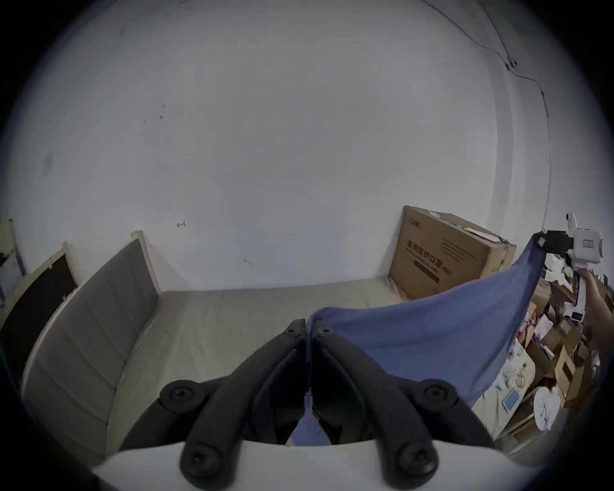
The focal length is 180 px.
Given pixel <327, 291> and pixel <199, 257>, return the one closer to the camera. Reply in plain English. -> Between pixel <327, 291> and pixel <199, 257>, the one that comes first in depth is pixel <199, 257>.
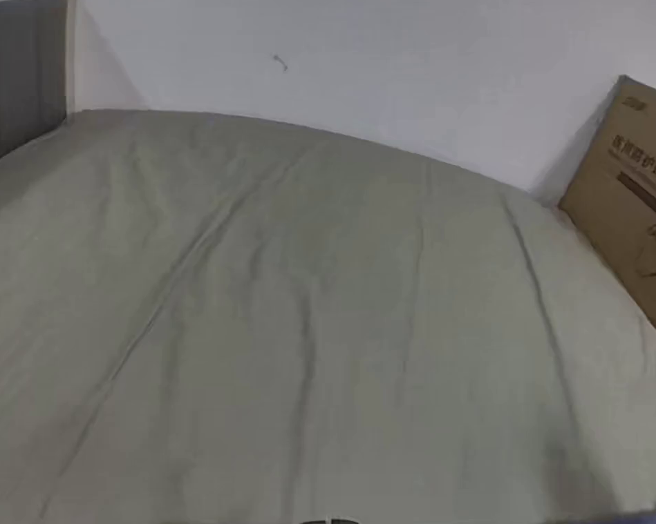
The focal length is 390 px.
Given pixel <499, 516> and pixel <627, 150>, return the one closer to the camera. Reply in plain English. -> Between pixel <499, 516> and pixel <627, 150>, the one that comes first in depth is pixel <499, 516>.
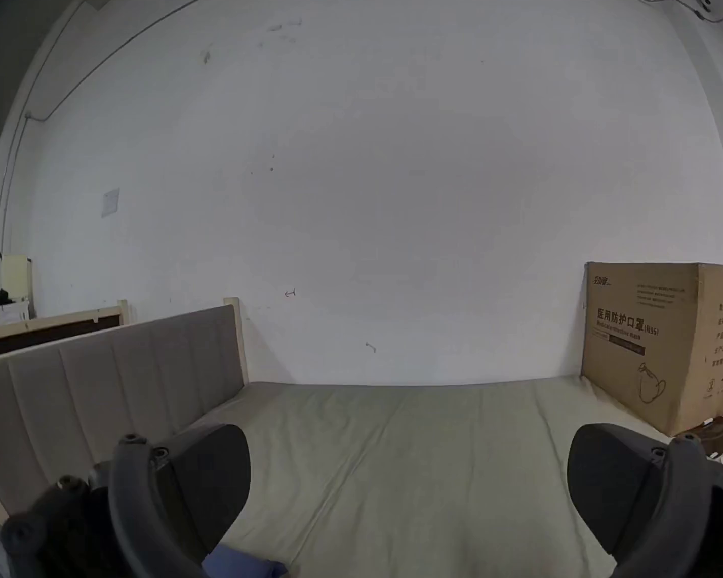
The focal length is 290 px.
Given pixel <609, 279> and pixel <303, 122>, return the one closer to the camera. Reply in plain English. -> Between pixel <609, 279> and pixel <303, 122>, the one that comes first in depth is pixel <609, 279>.
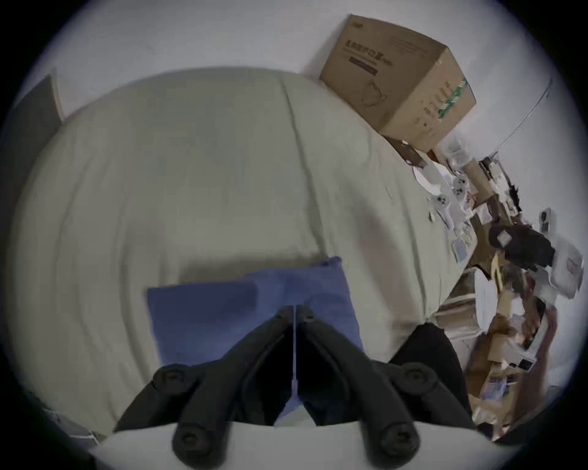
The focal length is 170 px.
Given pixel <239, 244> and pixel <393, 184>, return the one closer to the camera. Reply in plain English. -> Between pixel <239, 244> and pixel <393, 184>, the one that comes first in depth is pixel <239, 244>.
